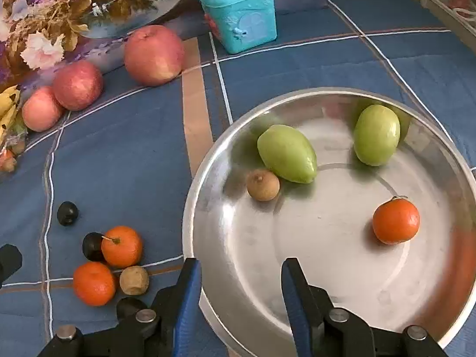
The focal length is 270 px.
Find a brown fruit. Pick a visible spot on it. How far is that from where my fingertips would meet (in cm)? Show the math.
Where the fingertips would meet: at (241, 270), depth ≈ 12.9 cm
Brown fruit: at (263, 185), depth ≈ 19.2 cm
Forward = object depth - fingertip depth = 19.2 - 12.9 = 6.3 cm
Right of the fingertips ≈ 1.6 cm
Down from the fingertips ≈ -4.5 cm
Total distance = sqrt(forward^2 + right^2 + down^2) = sqrt(6.3^2 + 1.6^2 + (-4.5)^2) = 7.9 cm
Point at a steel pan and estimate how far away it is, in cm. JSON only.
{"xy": [427, 280], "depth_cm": 15.7}
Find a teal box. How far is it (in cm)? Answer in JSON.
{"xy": [239, 16], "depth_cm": 24.4}
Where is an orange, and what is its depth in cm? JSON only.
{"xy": [93, 280], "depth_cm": 18.3}
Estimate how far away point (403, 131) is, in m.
0.19
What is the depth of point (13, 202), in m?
0.28
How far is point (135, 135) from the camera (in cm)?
26.1
